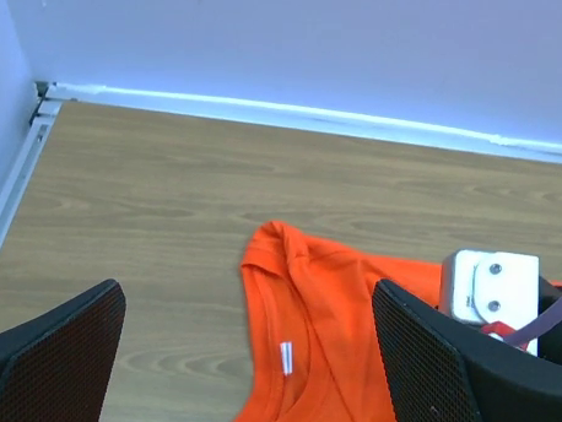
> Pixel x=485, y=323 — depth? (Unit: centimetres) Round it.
about 25 cm
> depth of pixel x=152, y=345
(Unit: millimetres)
about 416 mm
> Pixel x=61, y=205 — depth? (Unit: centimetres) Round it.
about 49 cm
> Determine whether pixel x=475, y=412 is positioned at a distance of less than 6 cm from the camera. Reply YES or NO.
NO
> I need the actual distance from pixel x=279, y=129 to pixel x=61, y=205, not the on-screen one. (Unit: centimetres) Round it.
about 27 cm
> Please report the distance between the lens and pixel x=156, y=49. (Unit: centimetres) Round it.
about 58 cm
